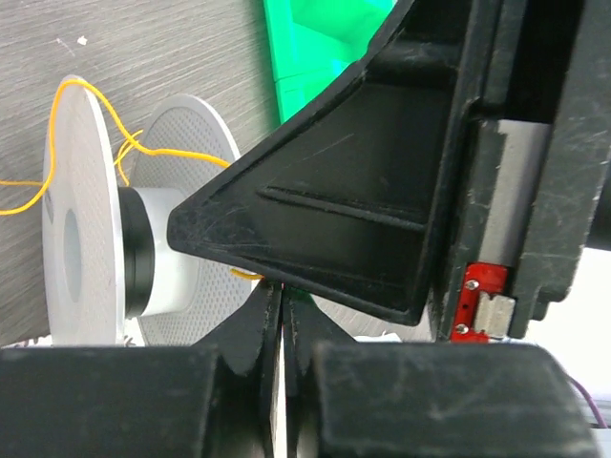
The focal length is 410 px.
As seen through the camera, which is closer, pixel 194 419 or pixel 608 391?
pixel 194 419

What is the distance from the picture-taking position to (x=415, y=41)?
9.3 centimetres

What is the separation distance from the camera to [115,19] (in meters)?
0.386

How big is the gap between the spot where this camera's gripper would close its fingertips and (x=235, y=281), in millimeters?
71

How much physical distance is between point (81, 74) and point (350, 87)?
0.346m

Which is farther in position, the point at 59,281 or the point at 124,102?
the point at 124,102

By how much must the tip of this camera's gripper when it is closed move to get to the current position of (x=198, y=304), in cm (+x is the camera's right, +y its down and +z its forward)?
(-5.5, 2.6, 9.4)

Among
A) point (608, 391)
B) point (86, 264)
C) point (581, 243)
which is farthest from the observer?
point (608, 391)

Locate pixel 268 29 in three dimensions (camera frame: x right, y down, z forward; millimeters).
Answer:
(-43, -232, 477)

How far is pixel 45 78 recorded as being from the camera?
0.335 m

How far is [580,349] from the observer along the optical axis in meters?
0.743

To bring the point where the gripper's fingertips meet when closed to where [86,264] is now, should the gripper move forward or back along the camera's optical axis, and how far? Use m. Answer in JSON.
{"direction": "forward", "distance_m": 0.036}

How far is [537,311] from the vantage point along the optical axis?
8.6cm

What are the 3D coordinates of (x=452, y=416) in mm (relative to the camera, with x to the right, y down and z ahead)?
(11, 14, 30)

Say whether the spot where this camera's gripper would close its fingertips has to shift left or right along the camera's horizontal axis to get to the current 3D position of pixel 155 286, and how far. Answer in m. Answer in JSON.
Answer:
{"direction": "left", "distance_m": 0.076}

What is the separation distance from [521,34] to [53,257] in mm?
287

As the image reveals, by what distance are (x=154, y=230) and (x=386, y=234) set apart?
0.160 m

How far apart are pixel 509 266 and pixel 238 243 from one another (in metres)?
0.071

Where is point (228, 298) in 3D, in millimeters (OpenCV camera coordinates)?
(-41, 37, 219)

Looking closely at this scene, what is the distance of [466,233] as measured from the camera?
83mm

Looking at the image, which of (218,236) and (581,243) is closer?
(581,243)

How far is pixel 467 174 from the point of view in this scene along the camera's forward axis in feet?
0.274

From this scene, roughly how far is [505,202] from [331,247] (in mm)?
45

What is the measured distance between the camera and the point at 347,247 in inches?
4.29

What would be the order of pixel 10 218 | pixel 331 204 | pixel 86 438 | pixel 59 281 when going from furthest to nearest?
pixel 10 218
pixel 59 281
pixel 331 204
pixel 86 438

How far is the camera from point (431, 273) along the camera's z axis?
96mm
